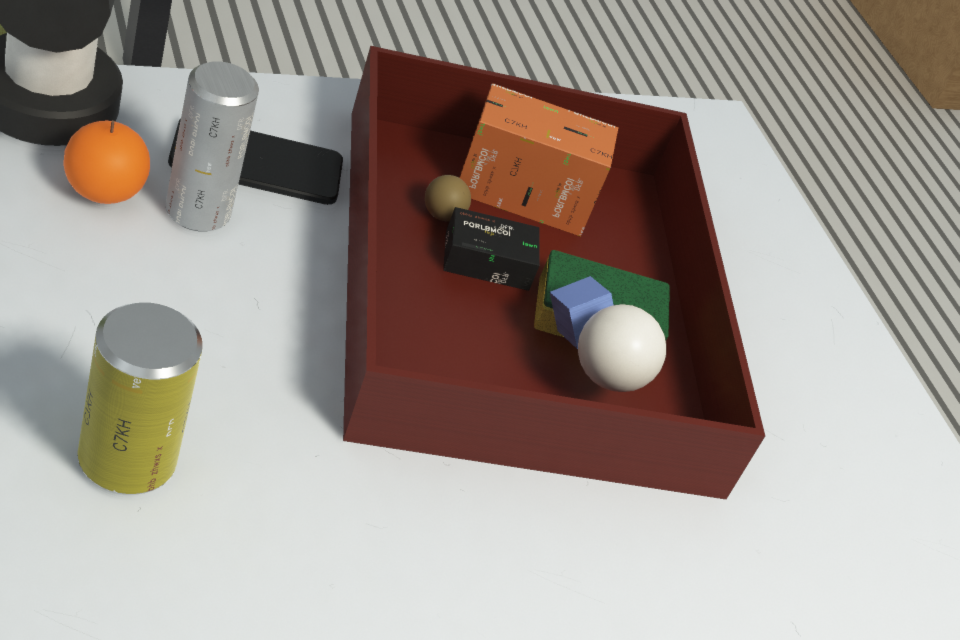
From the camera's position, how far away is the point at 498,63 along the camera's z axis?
2977 mm

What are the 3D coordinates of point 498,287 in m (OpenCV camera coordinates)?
(0.015, -0.027, 1.248)

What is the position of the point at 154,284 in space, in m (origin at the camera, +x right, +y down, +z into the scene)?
(-0.248, -0.027, 1.143)

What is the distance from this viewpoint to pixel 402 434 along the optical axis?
42.55 inches

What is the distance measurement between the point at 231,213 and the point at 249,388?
0.18 meters

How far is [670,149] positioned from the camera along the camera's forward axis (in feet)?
4.58

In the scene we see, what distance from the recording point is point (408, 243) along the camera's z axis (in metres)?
1.26

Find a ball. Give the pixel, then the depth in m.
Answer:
[622, 348], 1.108 m

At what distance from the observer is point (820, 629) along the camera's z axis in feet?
3.55

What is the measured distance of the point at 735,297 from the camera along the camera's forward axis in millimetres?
1334

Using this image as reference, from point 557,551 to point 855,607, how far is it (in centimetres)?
23.1

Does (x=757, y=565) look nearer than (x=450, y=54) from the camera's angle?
Yes

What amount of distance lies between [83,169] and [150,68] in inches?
8.39

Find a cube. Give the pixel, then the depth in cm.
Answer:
(578, 306), 115.2 cm

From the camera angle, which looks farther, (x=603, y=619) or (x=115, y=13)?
(x=115, y=13)

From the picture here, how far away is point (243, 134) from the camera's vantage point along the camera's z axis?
1.14 m

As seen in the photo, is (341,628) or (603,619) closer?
(341,628)

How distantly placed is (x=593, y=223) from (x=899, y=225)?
177.6 centimetres

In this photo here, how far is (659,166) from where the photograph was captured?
1.42m
